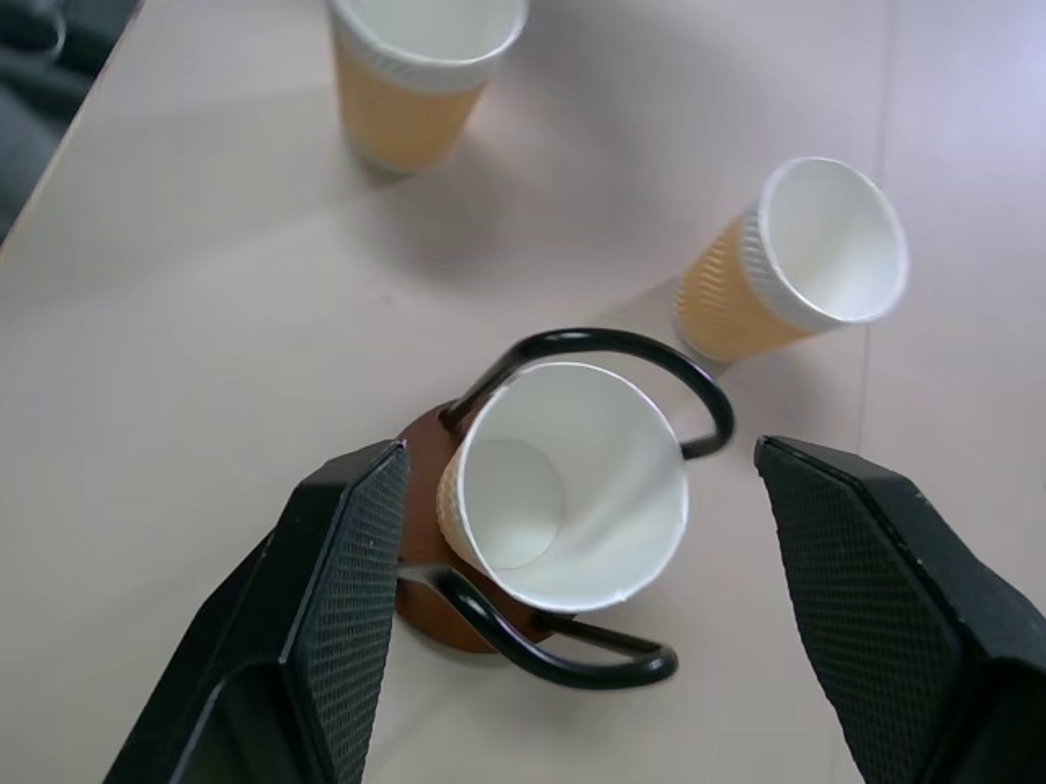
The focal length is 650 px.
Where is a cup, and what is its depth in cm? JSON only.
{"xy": [811, 262], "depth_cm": 30.0}
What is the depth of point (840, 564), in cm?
7.9
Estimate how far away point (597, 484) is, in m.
0.253
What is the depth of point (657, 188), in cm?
35.3
